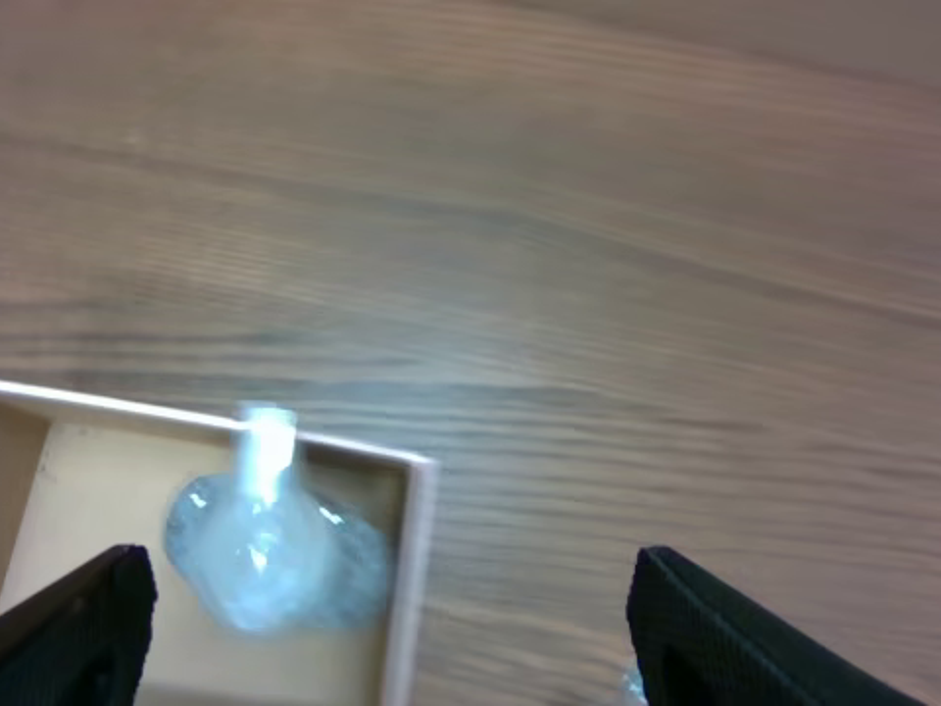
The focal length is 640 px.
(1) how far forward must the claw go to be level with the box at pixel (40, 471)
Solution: 7.7 in.
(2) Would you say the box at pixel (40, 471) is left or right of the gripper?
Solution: Left.
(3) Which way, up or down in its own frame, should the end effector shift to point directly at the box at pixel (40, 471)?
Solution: Down.
